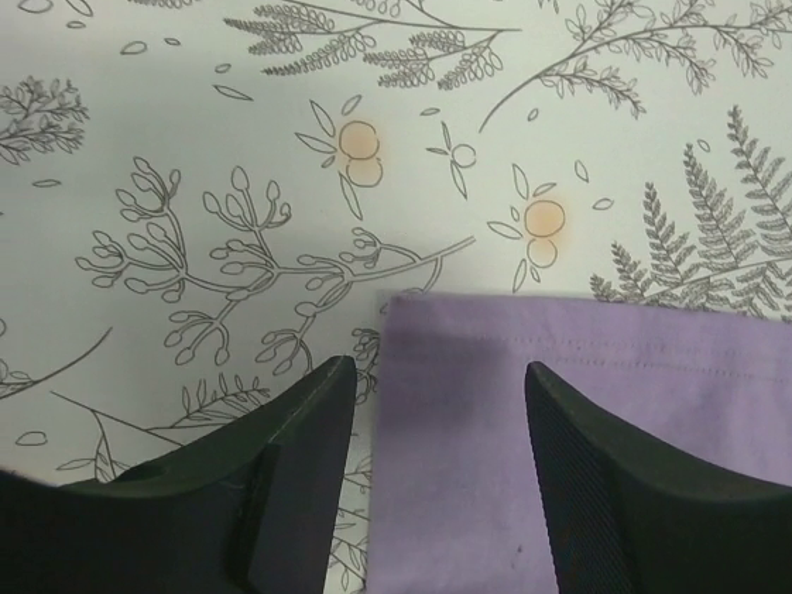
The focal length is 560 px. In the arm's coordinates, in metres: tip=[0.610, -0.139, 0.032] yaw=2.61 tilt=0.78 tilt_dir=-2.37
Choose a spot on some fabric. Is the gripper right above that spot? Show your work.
Fabric: pixel (772, 399)
Where the gripper would land: (424, 361)
Offset right in the picture ~ 0.126 m
Offset up in the picture ~ -0.021 m
Picture right, in the arm's axes = (cos(yaw), sin(yaw)) = (cos(2.61), sin(2.61)) = (-0.862, 0.507)
Picture up, in the arm's axes = (-sin(yaw), cos(yaw)) = (-0.507, -0.862)
Move = offset right * picture right + offset up * picture up = 0.126 * (-0.862, 0.507) + (-0.021) * (-0.507, -0.862) = (-0.098, 0.082) m
Target = tip + move = (0.610, -0.139) + (-0.098, 0.082) = (0.512, -0.057) m
Length of the move = sqrt((-0.098)**2 + 0.082**2) = 0.128 m
Lined up (within 0.02 m)? 0.128 >= 0.02, so no
